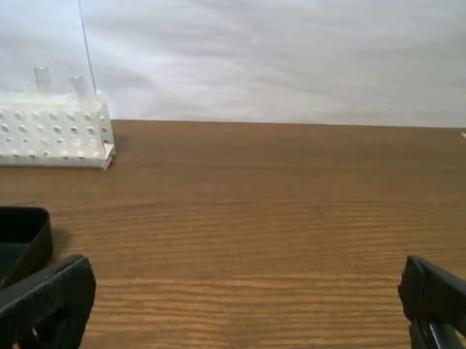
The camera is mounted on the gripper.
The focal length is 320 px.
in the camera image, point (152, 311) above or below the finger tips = below
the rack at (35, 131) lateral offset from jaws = 30 centimetres to the left
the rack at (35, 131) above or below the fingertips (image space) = above
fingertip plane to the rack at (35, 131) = 30 centimetres
